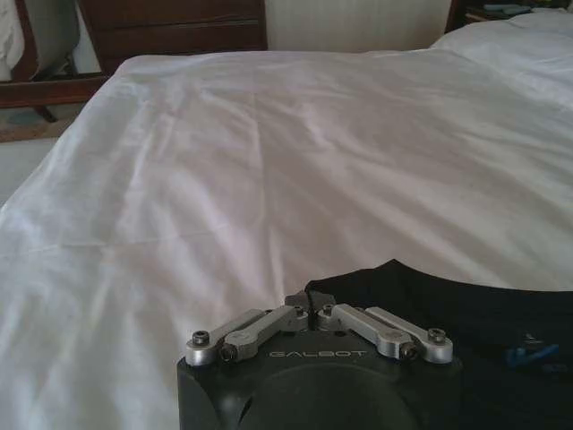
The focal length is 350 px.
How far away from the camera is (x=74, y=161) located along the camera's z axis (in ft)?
2.045

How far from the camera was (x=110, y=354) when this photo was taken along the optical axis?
32.5 centimetres

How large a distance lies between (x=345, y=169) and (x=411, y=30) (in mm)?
2965

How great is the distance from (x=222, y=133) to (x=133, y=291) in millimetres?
360

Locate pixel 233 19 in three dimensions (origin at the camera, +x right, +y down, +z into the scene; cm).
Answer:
(-35.5, -131.5, 230.2)

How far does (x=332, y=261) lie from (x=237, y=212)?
0.147 m

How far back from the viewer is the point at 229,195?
0.506 meters

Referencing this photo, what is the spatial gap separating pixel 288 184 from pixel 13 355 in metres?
0.369

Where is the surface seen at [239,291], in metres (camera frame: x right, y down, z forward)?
(-0.051, 0.077, 0.378)

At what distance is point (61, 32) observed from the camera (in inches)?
87.55

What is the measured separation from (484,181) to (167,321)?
465mm

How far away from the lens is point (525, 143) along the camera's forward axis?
1.948ft

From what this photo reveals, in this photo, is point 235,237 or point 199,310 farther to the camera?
point 235,237

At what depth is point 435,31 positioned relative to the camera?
9.722ft

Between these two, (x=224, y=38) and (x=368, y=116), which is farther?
(x=224, y=38)

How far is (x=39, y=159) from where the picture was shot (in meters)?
0.981

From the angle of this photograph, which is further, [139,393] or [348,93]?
[348,93]

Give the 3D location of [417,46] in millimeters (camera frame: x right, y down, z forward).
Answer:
(1107, -1476, 2981)

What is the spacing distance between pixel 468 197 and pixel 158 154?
1.644ft

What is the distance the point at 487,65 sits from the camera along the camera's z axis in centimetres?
100.7

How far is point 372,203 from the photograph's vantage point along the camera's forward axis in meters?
0.497

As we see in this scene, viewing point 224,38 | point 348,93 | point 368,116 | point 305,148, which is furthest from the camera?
point 224,38

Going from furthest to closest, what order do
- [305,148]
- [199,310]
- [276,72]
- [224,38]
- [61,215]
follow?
[224,38] > [276,72] > [305,148] > [61,215] > [199,310]
